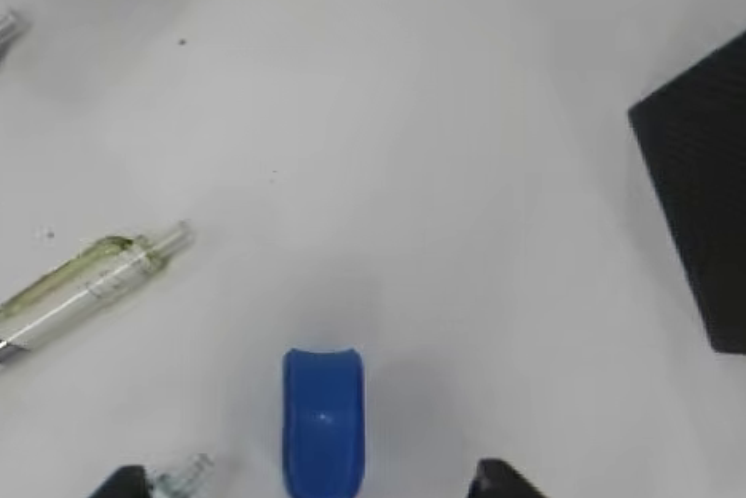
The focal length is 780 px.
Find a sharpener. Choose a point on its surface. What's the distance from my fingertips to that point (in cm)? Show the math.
Where the fingertips would meet: at (305, 484), depth ≈ 12.1 cm
Sharpener: at (325, 423), depth ≈ 18.2 cm
Forward = object depth - fingertip depth = 18.2 - 12.1 = 6.1 cm
Right of the fingertips ≈ 0.4 cm
Down from the fingertips ≈ -0.1 cm
Distance = √(forward² + right² + down²) = √(6.1² + 0.4² + (-0.1)²) = 6.1 cm
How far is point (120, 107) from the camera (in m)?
0.217
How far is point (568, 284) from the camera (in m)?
0.218
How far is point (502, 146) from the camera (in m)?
0.219
